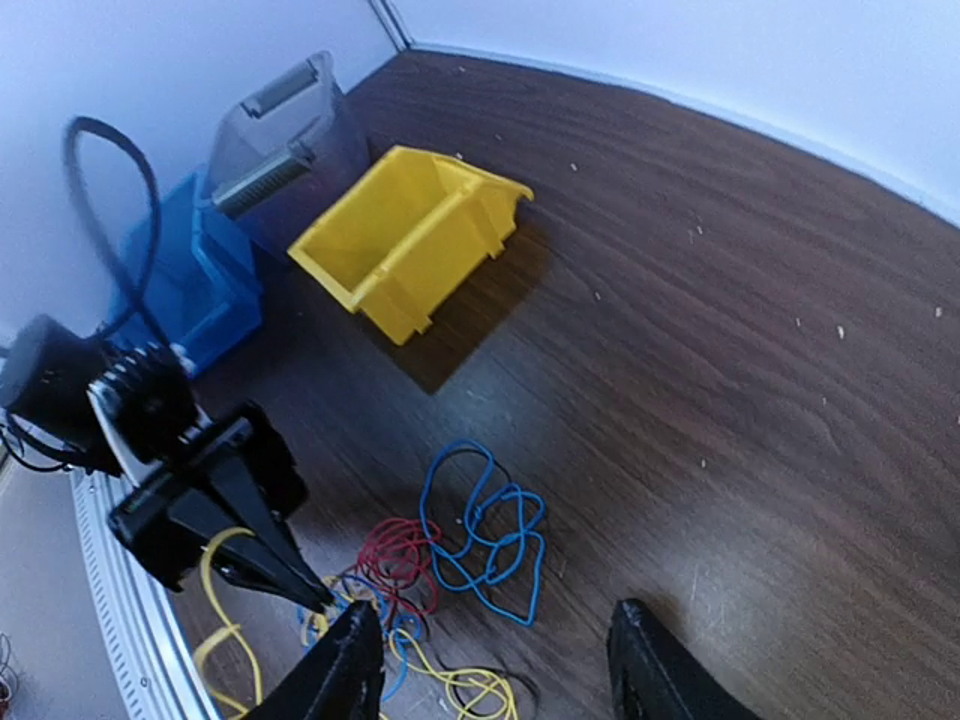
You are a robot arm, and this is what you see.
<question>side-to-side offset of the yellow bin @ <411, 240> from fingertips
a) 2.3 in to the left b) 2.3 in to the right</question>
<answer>a</answer>
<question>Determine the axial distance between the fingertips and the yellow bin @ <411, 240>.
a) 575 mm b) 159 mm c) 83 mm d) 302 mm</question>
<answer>d</answer>
